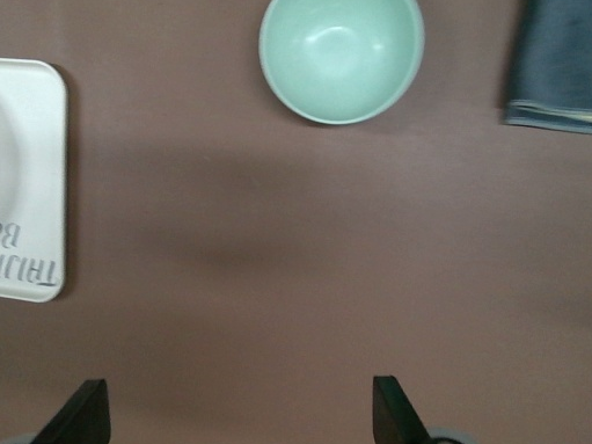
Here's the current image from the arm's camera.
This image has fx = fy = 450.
Prompt: Using depth, how far is the surface at (x=370, y=429) from the surface at (x=305, y=415)? I need it in inches.
Response: approximately 2.8 inches

Prompt: Using depth, how far is the surface at (x=88, y=399) from the surface at (x=533, y=247)? I need it in inches.
Response: approximately 16.7 inches

Prompt: Using depth, how far is the surface at (x=234, y=199) from the surface at (x=37, y=116)? I need it in inches.
Response: approximately 9.3 inches

Prompt: More than 3 inches between the camera and the surface at (x=88, y=399)?
Response: yes

